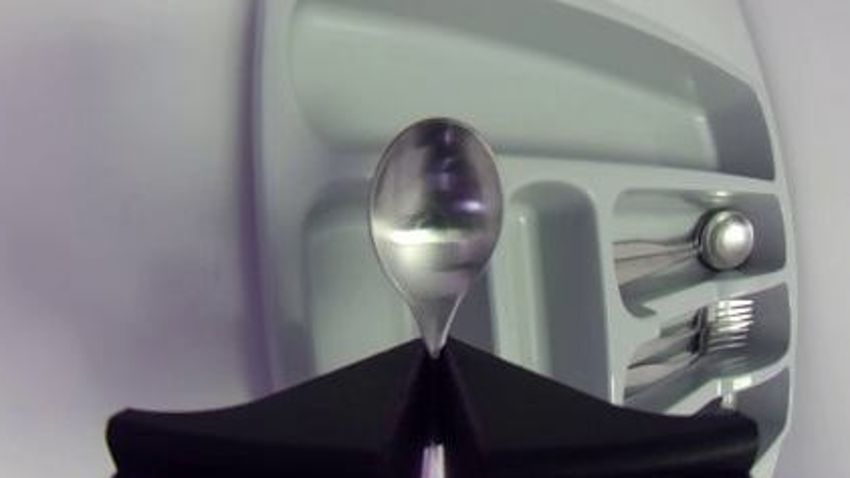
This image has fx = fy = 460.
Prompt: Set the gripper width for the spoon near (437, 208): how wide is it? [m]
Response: 0.027

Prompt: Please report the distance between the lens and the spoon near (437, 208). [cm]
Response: 9.2

